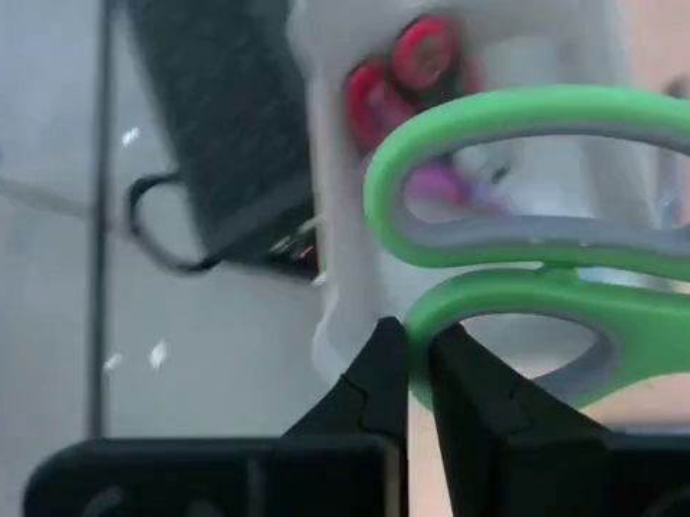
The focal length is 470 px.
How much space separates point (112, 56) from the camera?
1.654m

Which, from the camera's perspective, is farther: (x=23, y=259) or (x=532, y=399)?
(x=23, y=259)

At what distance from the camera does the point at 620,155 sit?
0.695 ft

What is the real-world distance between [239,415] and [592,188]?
1.088 metres

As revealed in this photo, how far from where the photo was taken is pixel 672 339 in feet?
0.284

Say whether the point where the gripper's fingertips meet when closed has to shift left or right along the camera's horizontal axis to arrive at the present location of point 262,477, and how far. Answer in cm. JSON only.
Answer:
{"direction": "left", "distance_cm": 2.4}

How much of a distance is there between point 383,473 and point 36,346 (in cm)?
171.9

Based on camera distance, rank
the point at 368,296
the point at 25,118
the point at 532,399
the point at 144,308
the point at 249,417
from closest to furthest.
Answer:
the point at 532,399 → the point at 368,296 → the point at 249,417 → the point at 144,308 → the point at 25,118

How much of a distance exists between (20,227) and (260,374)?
1033mm

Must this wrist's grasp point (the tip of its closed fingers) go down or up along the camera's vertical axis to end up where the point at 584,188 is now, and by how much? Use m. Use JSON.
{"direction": "up", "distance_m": 0.055}

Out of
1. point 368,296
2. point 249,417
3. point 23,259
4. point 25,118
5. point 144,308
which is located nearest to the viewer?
point 368,296

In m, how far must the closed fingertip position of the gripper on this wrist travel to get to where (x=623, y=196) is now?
0.163

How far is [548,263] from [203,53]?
0.690 m

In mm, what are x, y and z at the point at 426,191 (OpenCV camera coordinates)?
(41, -34, 233)

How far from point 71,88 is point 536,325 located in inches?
76.01

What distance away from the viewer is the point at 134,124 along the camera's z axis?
1560mm

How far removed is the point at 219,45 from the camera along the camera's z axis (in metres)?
0.659

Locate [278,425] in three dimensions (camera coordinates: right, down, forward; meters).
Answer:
(-0.155, 0.395, 1.105)

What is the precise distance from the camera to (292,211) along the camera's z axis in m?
0.559

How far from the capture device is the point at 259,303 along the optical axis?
3.899 ft

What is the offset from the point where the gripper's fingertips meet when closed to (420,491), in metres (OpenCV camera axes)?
(0.022, 0.101, 0.129)

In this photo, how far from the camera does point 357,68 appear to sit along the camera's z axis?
9.55 inches

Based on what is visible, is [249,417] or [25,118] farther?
[25,118]

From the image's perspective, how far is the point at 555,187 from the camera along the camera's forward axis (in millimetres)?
226

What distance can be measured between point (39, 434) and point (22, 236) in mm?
631

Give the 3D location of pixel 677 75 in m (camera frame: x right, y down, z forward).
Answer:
(0.172, -0.095, 0.227)

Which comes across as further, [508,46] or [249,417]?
[249,417]
